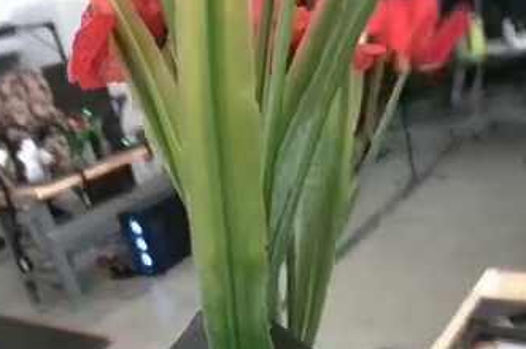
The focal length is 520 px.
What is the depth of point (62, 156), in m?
3.570
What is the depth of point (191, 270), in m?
3.534
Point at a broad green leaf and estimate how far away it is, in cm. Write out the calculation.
Position in the image: (220, 126)
Edges: (189, 217), (263, 213)
Apparent span = sqrt((263 - 189)^2 + (217 - 213)^2) = 74 px
Physical span: about 1.0 cm
Depth = focal length * physical span / apparent span = 520 * 1.0 / 74 = 7.0 cm
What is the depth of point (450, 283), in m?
2.466
